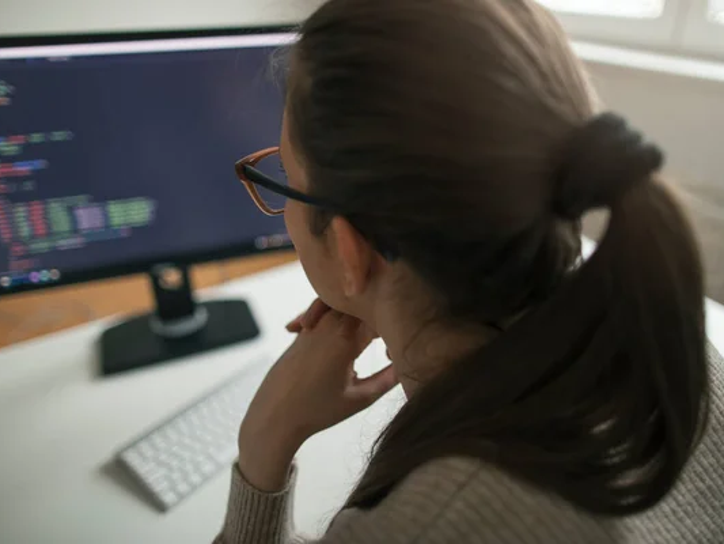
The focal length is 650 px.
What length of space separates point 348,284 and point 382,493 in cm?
18

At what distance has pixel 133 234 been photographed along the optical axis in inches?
36.9

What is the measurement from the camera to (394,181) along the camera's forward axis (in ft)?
1.50

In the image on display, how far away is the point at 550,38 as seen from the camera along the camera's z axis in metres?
0.48

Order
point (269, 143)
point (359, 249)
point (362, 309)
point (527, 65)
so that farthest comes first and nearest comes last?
point (269, 143), point (362, 309), point (359, 249), point (527, 65)

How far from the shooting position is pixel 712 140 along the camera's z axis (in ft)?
3.77

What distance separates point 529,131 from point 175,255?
677mm

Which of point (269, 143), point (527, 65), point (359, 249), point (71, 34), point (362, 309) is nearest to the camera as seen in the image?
point (527, 65)

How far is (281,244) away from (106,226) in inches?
10.2

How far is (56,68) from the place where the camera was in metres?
0.80

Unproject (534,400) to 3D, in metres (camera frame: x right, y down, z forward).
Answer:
(0.12, 0.09, 0.47)

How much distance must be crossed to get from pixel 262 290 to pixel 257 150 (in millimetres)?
286

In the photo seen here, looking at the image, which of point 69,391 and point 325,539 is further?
point 69,391

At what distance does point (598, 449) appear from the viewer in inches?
18.4

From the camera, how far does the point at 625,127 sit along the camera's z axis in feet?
1.39

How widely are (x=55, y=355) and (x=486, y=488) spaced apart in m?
0.77

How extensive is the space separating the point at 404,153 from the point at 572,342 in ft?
0.59

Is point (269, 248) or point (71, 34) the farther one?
point (269, 248)

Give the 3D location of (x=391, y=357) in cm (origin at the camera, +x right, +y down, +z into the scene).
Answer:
(3, 8, 64)

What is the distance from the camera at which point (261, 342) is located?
102 centimetres

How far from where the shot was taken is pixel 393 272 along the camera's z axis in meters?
0.55

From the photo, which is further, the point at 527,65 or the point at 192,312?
the point at 192,312

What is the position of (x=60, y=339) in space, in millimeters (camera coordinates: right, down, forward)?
(-474, 106, 1016)
